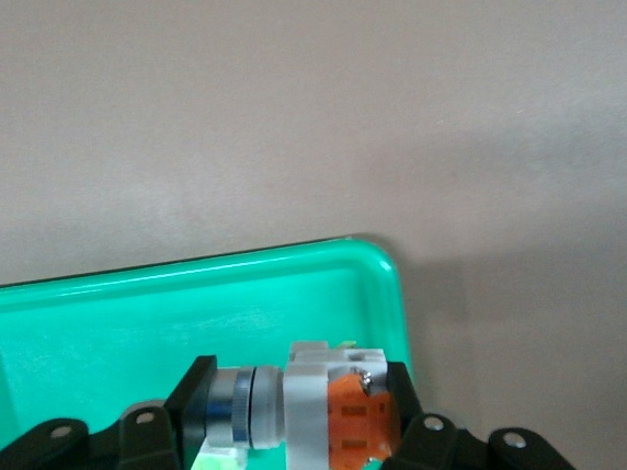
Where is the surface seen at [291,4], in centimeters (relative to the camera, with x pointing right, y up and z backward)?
(-1.4, 14.2, -26.1)

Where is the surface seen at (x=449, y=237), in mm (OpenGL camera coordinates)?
(87, -1, -267)

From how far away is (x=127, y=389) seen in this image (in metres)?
0.306

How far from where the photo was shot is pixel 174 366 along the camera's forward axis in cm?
29.9

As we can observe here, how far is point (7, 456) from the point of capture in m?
0.097

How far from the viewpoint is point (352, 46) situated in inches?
10.23

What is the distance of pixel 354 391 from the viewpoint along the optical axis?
0.436 feet

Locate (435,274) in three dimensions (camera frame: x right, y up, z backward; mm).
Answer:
(79, -25, -271)

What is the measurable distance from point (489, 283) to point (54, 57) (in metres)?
0.320

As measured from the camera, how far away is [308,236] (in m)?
0.277

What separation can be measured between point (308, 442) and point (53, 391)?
265 mm

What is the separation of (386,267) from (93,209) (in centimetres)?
20.1

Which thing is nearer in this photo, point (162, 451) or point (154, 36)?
point (162, 451)

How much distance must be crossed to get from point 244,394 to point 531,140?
222mm

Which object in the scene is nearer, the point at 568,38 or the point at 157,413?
the point at 157,413

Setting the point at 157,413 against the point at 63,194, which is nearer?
the point at 157,413

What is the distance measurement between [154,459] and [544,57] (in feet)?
0.914

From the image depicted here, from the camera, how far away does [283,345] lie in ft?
0.946

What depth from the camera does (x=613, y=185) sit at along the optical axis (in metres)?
0.252

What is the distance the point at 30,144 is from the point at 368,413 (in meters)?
0.289

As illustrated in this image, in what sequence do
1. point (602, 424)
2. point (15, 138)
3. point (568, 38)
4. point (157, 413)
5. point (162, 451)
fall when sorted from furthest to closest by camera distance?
point (15, 138), point (602, 424), point (568, 38), point (157, 413), point (162, 451)

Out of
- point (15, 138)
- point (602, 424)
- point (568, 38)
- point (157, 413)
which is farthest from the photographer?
point (15, 138)

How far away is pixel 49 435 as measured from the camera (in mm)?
104
